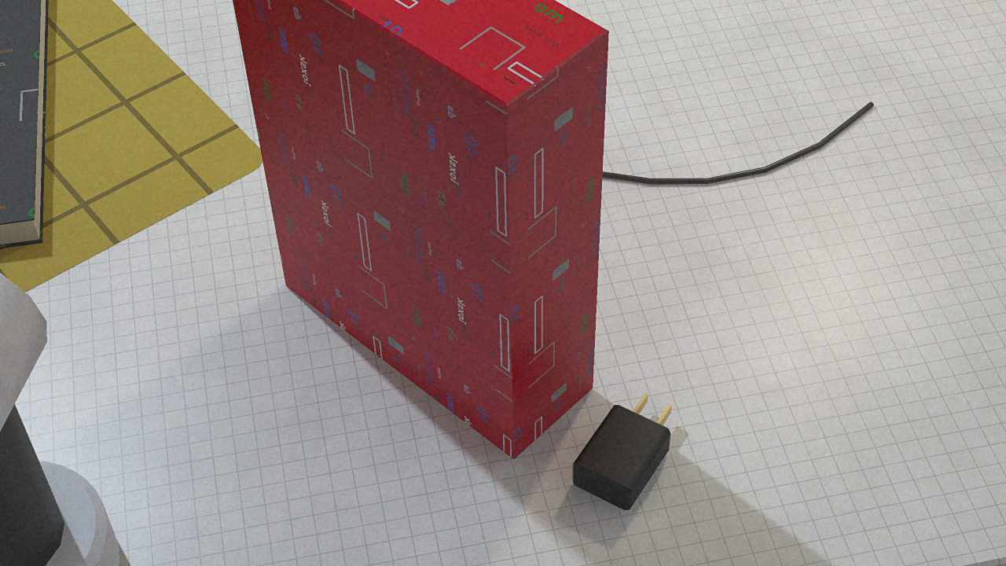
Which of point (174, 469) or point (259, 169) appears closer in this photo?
point (174, 469)

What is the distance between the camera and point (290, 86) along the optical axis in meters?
0.674

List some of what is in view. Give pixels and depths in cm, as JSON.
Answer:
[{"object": "plug", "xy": [622, 455], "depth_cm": 71.2}]

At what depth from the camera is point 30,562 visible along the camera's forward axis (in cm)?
65.2

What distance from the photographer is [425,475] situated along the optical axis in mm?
728

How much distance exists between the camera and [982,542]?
700mm

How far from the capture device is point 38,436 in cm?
74.7

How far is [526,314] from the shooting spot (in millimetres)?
663

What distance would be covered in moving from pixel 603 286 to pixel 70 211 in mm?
292

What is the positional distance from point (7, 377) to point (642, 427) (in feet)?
0.947

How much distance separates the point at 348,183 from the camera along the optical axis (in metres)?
0.688

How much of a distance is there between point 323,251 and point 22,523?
19.5 centimetres

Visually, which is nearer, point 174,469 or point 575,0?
point 174,469

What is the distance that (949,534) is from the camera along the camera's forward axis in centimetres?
70.3

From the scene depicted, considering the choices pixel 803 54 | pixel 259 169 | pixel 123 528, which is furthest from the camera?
pixel 803 54

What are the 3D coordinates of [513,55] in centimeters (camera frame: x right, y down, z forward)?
(0.4, -8.5, 58.0)

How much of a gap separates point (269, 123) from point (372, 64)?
111 millimetres

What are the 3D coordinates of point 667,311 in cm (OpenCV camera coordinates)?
(8.4, 1.5, 79.1)
